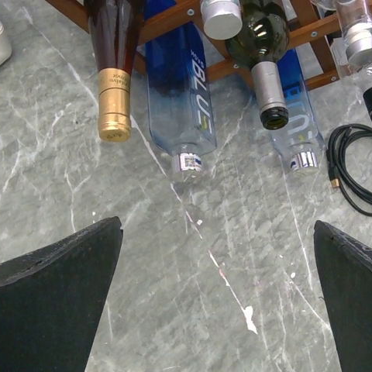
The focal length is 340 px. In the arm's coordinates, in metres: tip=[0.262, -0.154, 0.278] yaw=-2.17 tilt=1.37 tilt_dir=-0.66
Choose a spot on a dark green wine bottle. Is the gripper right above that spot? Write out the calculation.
Dark green wine bottle: pixel (261, 39)
Going straight down, the gripper lands at: (150, 303)
Gap right in the image ≈ 0.067 m
Gap up in the image ≈ 0.251 m
Image right, in the arm's axes = (cos(yaw), sin(yaw)) = (cos(-2.17), sin(-2.17)) = (-0.564, -0.826)
Image up, in the arm's axes = (-sin(yaw), cos(yaw)) = (0.826, -0.564)
Move = gap right × image right + gap up × image up = 0.067 × (-0.564, -0.826) + 0.251 × (0.826, -0.564) = (0.170, -0.197) m
Target = tip + move = (0.262, -0.154) + (0.170, -0.197) = (0.432, -0.351) m
Length of the move = √(0.170² + (-0.197)²) = 0.260 m
Lined up (within 0.02 m)? 0.260 ≥ 0.02, so no
